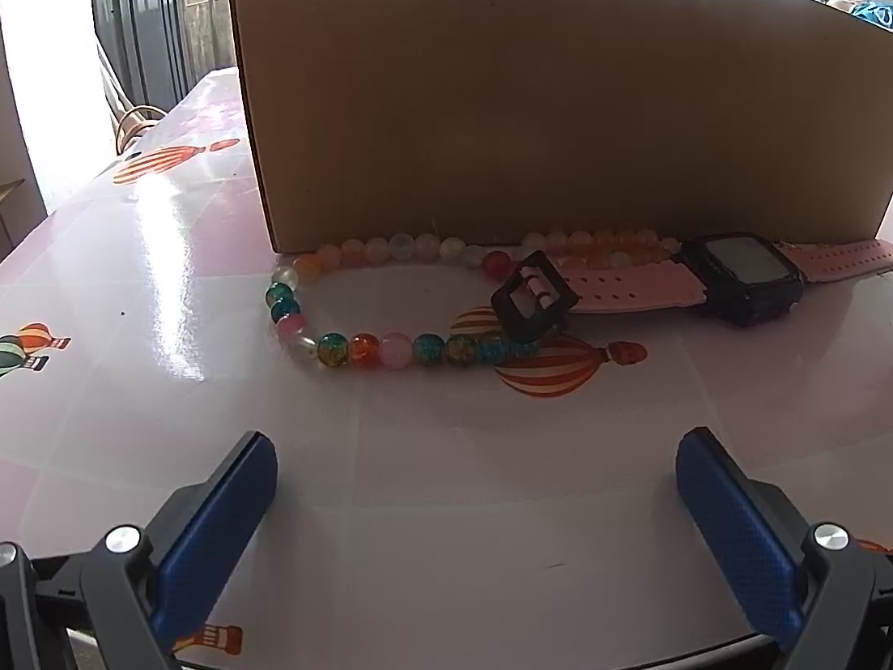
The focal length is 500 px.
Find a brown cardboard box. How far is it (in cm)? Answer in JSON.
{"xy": [490, 92], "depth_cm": 17.6}
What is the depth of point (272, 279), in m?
0.202
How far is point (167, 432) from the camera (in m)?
0.142
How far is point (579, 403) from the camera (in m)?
0.161
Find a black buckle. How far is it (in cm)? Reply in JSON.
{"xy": [521, 326], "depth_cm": 16.9}
